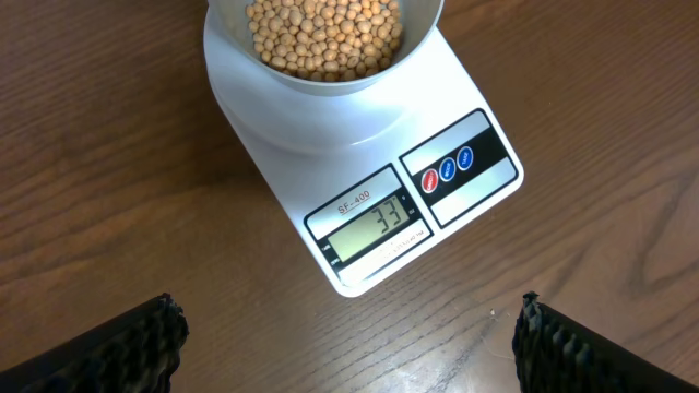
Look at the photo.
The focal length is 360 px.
1. What about the bowl at pixel (x=421, y=20), within 0.07 metres of the jaw tips?
no
2. Relative to where the hand is now, is the display at pixel (x=384, y=217) left or right?
right
3. you're the gripper. is the scale at pixel (x=387, y=159) less than 0.09 metres from your fingertips?
no
4. What is the projected distance from the fingertips to the display at pixel (x=384, y=217) along the approach direction in meters? Number only.
0.128
